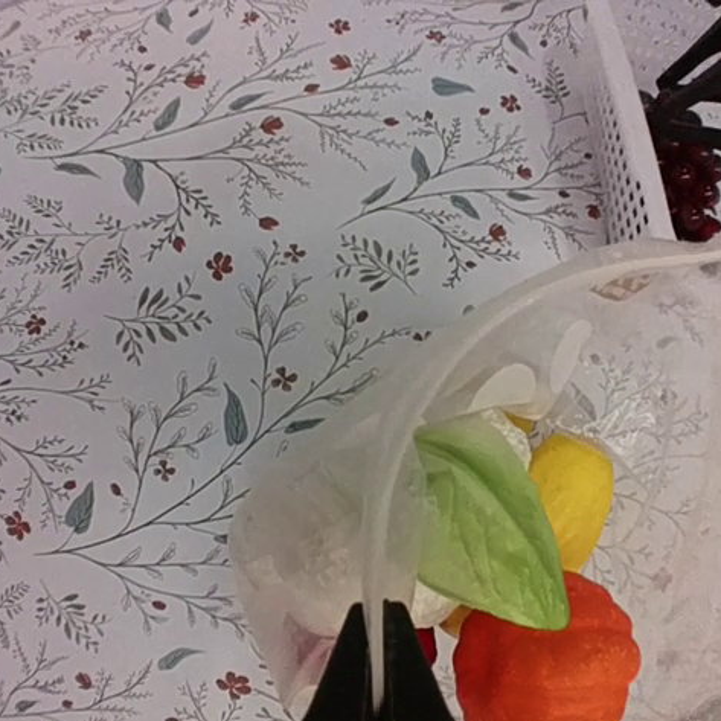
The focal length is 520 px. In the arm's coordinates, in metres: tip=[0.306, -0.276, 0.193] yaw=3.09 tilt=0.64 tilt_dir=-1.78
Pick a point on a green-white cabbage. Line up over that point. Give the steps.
Green-white cabbage: pixel (490, 525)
Where the gripper would land: (340, 517)
Error right in the image: about 0.034 m
Error up in the image: about 0.015 m
Image right, in the arm's axes = (cos(yaw), sin(yaw)) = (cos(3.09), sin(3.09)) = (-0.999, 0.052)
Image up, in the arm's axes = (-sin(yaw), cos(yaw)) = (-0.052, -0.999)
Move = error right * image right + error up * image up = 0.034 * (-0.999, 0.052) + 0.015 * (-0.052, -0.999) = (-0.035, -0.013) m
New position = tip + move = (0.306, -0.276) + (-0.035, -0.013) = (0.271, -0.289) m
Distance to move = sqrt((-0.035)^2 + (-0.013)^2) = 0.037 m
Lined up to begin with (within 0.02 m)? 0.037 >= 0.02, so no
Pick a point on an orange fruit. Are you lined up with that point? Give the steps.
Orange fruit: pixel (547, 654)
Where the gripper would land: (340, 517)
Error right in the image: about 0.061 m
Error up in the image: about -0.034 m
Image right, in the arm's axes = (cos(yaw), sin(yaw)) = (cos(3.09), sin(3.09)) = (-0.999, 0.052)
Image up, in the arm's axes = (-sin(yaw), cos(yaw)) = (-0.052, -0.999)
Move = error right * image right + error up * image up = 0.061 * (-0.999, 0.052) + (-0.034) * (-0.052, -0.999) = (-0.059, 0.037) m
New position = tip + move = (0.306, -0.276) + (-0.059, 0.037) = (0.247, -0.239) m
Distance to move = sqrt((-0.059)^2 + 0.037^2) = 0.070 m
Lined up (within 0.02 m)? 0.070 >= 0.02, so no
